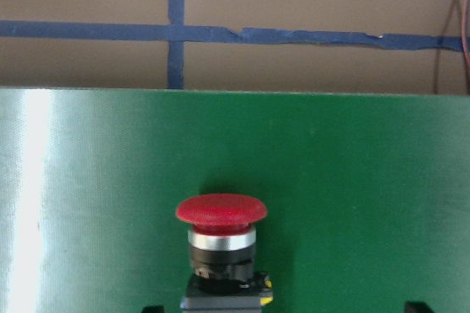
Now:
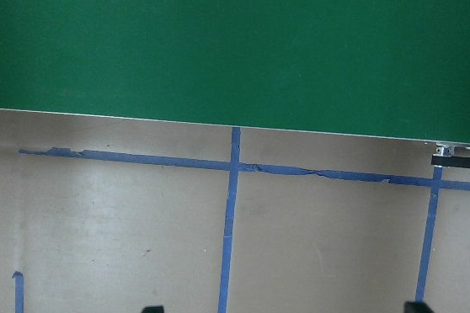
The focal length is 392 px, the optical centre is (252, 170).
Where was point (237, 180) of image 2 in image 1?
out of view
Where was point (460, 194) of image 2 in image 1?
out of view
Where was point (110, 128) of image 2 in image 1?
out of view
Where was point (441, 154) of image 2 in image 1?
out of view
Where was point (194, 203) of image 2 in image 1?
out of view
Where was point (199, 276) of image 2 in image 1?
out of view
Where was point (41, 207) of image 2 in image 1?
out of view
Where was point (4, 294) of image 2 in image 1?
out of view
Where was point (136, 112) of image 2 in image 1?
out of view
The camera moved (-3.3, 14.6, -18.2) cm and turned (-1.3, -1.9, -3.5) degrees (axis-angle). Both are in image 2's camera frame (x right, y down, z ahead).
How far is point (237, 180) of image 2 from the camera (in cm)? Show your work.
Same point in image 1: out of view, so can't triangulate
Estimated depth ≈ 46.0 cm
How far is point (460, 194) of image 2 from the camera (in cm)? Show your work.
Same point in image 1: out of view, so can't triangulate
Estimated depth ≈ 46.3 cm
